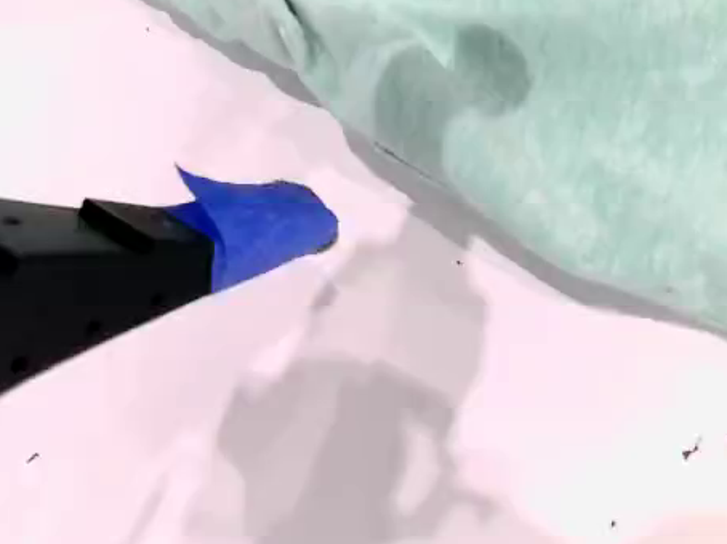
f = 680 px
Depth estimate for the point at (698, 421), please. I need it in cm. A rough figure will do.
11 centimetres.

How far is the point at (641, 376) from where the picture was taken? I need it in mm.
Estimated at 112 millimetres.

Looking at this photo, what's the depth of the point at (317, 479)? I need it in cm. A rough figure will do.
Looks like 14 centimetres.

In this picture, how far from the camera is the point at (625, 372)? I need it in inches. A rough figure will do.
The point at (625, 372) sits about 4 inches away.

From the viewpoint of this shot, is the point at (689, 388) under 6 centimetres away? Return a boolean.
False

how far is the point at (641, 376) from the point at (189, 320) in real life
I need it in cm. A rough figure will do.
That's roughly 10 centimetres.

